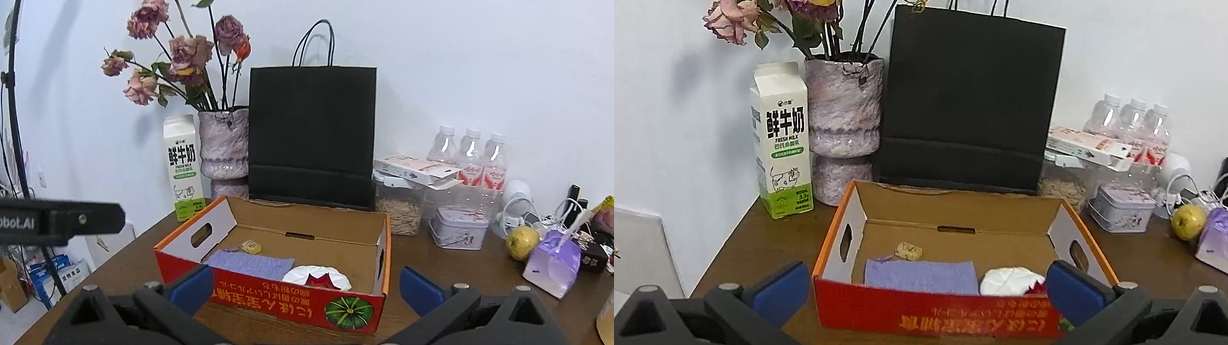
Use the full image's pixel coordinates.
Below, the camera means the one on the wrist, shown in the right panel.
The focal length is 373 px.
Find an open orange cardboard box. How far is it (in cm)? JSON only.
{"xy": [955, 311], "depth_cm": 35.1}
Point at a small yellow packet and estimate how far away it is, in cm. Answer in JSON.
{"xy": [908, 250], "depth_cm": 49.8}
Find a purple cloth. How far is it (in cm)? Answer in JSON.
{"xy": [922, 276], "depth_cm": 45.8}
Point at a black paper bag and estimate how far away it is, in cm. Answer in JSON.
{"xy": [970, 108], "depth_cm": 54.7}
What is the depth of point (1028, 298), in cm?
34.5
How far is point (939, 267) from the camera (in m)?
0.478
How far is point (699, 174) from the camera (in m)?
0.704
